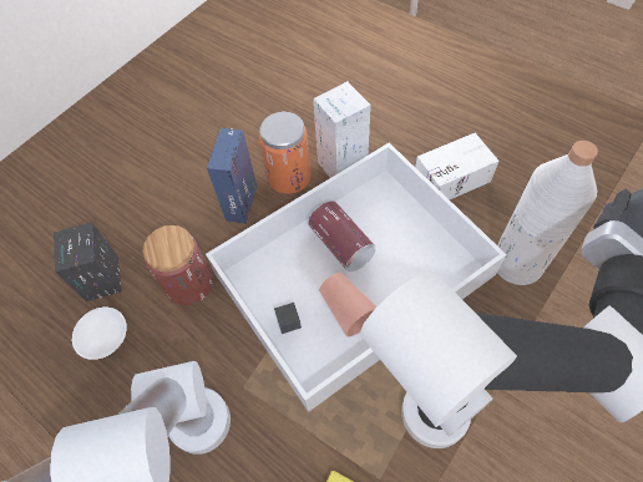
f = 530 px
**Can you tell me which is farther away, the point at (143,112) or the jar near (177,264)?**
The point at (143,112)

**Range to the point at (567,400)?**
150.6 cm

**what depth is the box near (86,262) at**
84.9 cm

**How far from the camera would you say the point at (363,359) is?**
80.3 cm

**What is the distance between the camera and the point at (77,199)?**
106.3 cm

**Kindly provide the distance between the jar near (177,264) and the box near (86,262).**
16.0 cm

